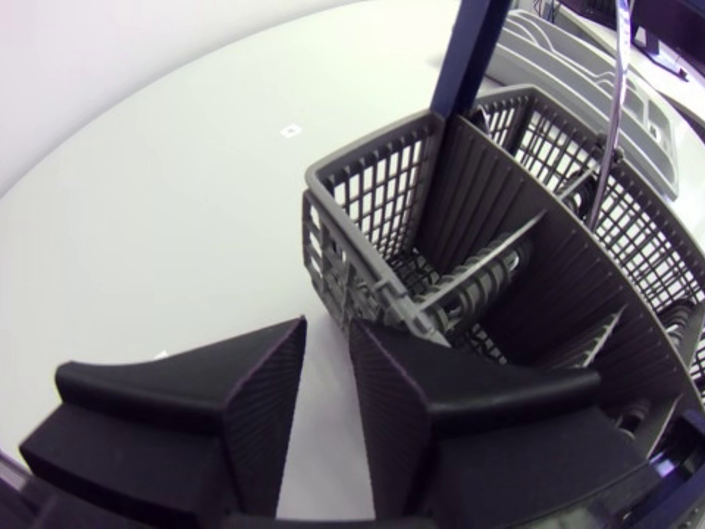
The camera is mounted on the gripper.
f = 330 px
what is distance of pixel [523, 175] to the camera
=> 11.2 centimeters
Camera distance of pixel [357, 172]?
=> 12.2 centimeters
Need to know the nearer one: pixel [310, 81] or pixel [413, 227].
=> pixel [413, 227]
how much further is pixel [241, 165] than pixel [429, 194] from the cam
=> 10.8 centimeters
